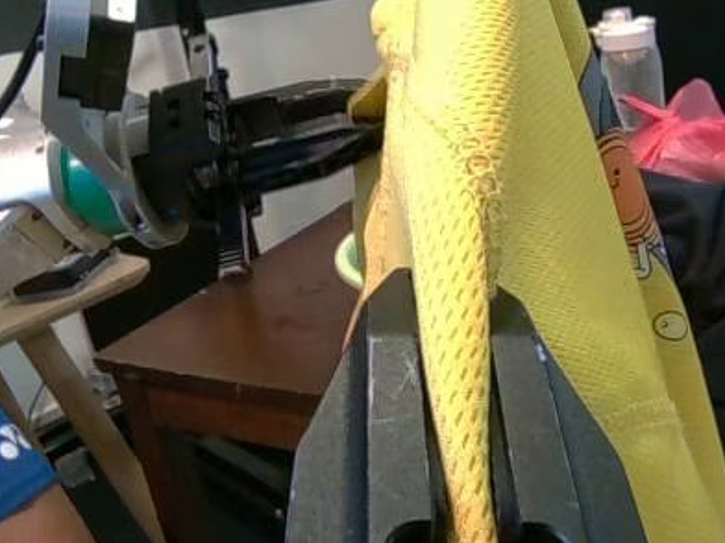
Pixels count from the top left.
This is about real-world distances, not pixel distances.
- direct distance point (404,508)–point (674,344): 11.3 centimetres
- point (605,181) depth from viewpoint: 14.0 centimetres
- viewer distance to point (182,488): 84.0 centimetres
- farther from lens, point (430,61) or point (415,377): Point (430,61)
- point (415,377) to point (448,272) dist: 1.2 centimetres
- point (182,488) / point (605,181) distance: 78.4 centimetres
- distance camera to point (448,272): 8.1 centimetres
